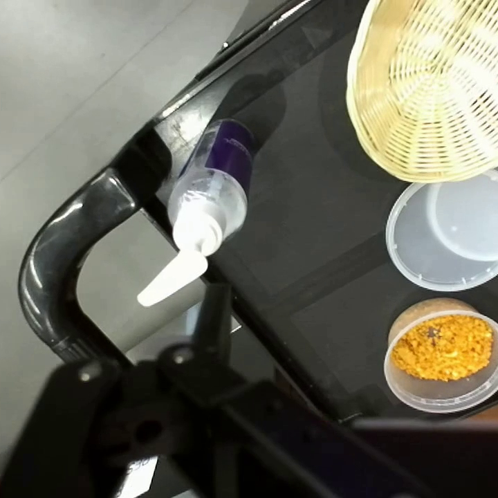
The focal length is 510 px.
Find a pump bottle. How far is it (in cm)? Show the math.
Location: (211, 180)
Edges: (166, 206), (240, 228)
Size in the image = sqrt((240 - 166)**2 + (228 - 206)**2) = 77 px
Actual size ~ 4.5 cm
Distance = focal length * actual size / size in the image = 510 * 4.5 / 77 = 29.8 cm
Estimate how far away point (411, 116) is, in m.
0.412
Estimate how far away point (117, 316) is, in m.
1.525
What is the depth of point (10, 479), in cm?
7.9
